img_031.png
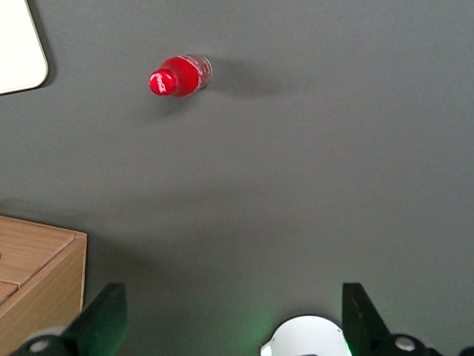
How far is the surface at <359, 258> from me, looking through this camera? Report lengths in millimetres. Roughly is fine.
668 mm

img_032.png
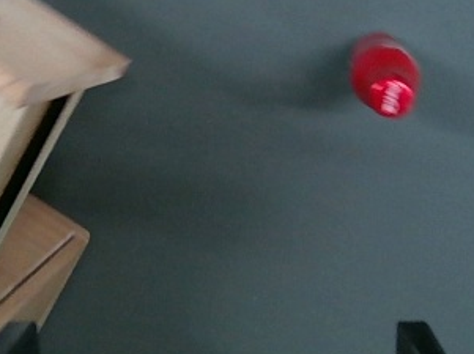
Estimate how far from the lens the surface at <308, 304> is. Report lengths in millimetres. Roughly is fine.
667 mm

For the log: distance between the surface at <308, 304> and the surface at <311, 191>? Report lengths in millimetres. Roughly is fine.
130 mm

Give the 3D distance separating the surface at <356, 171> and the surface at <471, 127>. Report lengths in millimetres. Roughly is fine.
118 mm

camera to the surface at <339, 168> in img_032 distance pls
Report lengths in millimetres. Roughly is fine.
612 mm

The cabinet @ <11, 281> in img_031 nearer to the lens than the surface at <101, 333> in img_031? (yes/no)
no

